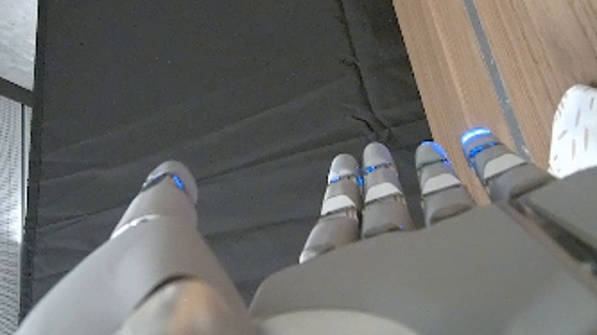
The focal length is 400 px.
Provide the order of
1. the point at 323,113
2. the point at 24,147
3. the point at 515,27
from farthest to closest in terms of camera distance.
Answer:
the point at 24,147, the point at 323,113, the point at 515,27

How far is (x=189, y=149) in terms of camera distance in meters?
0.795

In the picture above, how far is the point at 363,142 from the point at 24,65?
1583 millimetres

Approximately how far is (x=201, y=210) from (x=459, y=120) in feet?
1.676

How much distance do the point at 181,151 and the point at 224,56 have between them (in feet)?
0.658

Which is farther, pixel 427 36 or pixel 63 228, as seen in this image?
pixel 63 228

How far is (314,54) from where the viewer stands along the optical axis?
73.7cm

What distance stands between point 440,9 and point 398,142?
0.288 m

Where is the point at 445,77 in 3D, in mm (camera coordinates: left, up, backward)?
(-158, 91, -434)

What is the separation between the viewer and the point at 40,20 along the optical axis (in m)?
0.994

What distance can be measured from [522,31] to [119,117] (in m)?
0.814

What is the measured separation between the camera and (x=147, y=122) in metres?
0.834

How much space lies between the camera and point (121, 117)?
0.857m

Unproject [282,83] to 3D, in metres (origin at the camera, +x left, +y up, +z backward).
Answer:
(0.033, 0.150, -0.751)

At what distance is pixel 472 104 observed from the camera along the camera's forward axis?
0.376m

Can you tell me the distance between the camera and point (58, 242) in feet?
2.740

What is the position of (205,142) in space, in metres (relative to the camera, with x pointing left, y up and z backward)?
(0.189, 0.048, -0.786)

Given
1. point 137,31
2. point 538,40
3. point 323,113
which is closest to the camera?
point 538,40

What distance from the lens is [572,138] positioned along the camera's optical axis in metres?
0.197

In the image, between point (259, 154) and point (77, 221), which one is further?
point (77, 221)

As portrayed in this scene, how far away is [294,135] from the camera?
72.9 centimetres

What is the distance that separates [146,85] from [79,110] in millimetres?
185

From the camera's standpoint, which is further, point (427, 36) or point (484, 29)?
point (427, 36)
